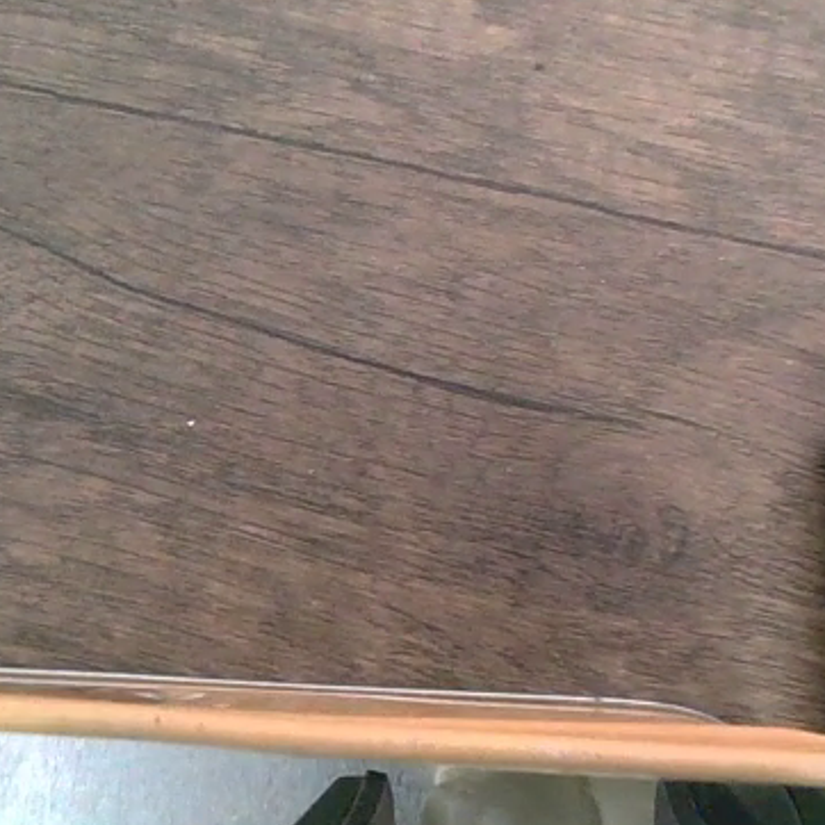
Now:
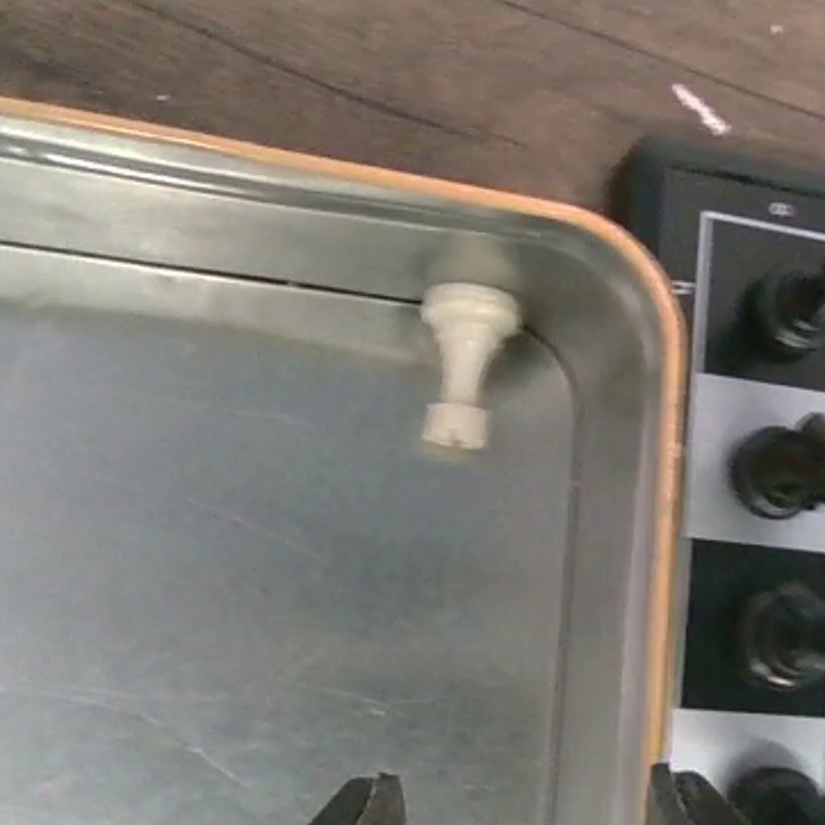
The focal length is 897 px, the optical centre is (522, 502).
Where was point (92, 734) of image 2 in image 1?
out of view
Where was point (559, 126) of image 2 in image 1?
[744, 389]
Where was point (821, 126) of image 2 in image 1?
out of view
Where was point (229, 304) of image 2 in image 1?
hidden
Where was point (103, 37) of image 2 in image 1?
[114, 349]
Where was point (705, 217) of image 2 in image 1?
out of view
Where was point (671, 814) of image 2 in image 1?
on the gripper
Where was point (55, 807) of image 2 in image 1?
out of view
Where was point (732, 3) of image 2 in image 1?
out of view
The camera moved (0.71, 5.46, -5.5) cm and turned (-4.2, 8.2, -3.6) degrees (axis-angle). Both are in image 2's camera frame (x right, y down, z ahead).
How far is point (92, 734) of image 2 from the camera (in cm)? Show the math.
In image 1: out of view, so can't triangulate
Depth ≈ 15.6 cm
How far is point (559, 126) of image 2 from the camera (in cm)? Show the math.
In image 1: (744, 389)
Lens distortion: small
With the camera's turn undone = (744, 389) rotated by (4.2, -8.2, 3.6) degrees = (622, 335)
Parallax in y = 335 − 126 = 209 px
Pixels from centre = 335 − 502 = -167 px
Depth = (focal length × move down − pixels from centre × move ahead) / parallax = (897 × 5.46 − (-167) × (-5.5)) / 209 = (4897.62 − 918.5) / 209 = 3979.12 / 209 = 19.0 cm
